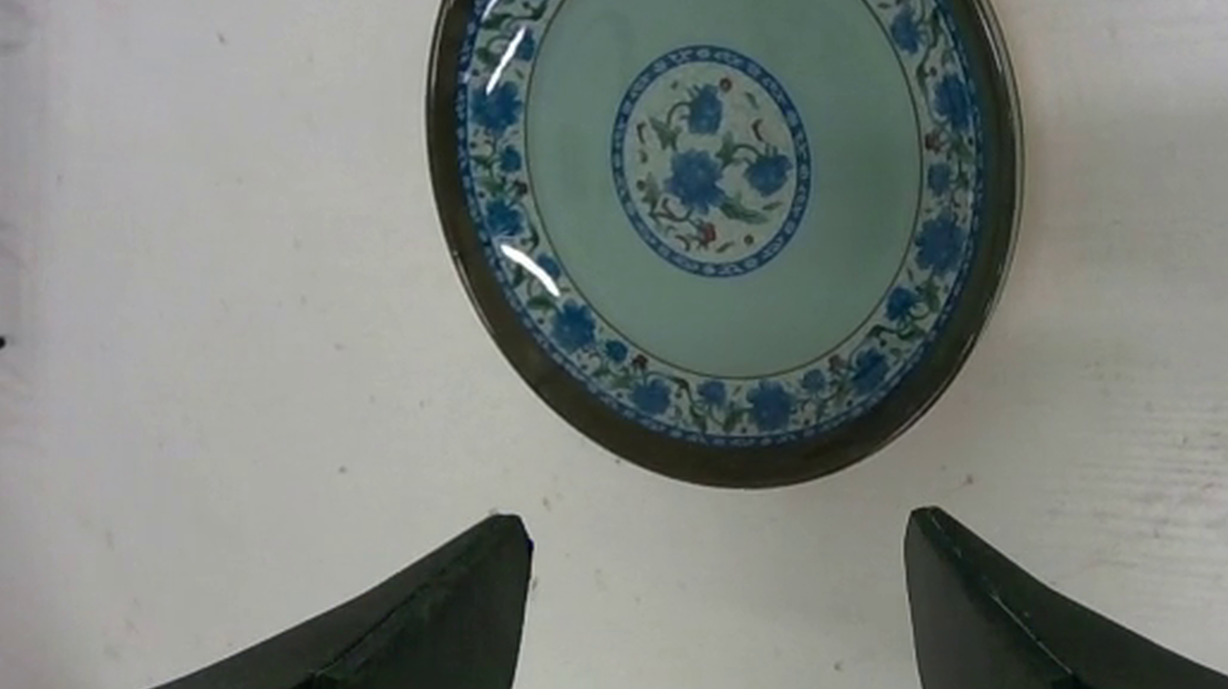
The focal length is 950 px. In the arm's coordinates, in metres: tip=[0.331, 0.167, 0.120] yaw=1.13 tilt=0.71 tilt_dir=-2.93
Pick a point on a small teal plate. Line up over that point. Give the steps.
Small teal plate: pixel (726, 115)
Spot straight below the gripper: (881, 397)
Error right in the image: about -0.042 m
Error up in the image: about 0.060 m
Image right, in the arm's axes = (cos(yaw), sin(yaw)) = (cos(1.13), sin(1.13)) = (0.427, 0.904)
Image up, in the arm's axes = (-sin(yaw), cos(yaw)) = (-0.904, 0.427)
Move = error right * image right + error up * image up = -0.042 * (0.427, 0.904) + 0.060 * (-0.904, 0.427) = (-0.072, -0.012) m
Goal = tip + move = (0.331, 0.167) + (-0.072, -0.012) = (0.259, 0.155) m
Distance to move = sqrt((-0.072)^2 + (-0.012)^2) = 0.073 m
Lined up before the move (within 0.02 m)? 0.073 >= 0.02, so no
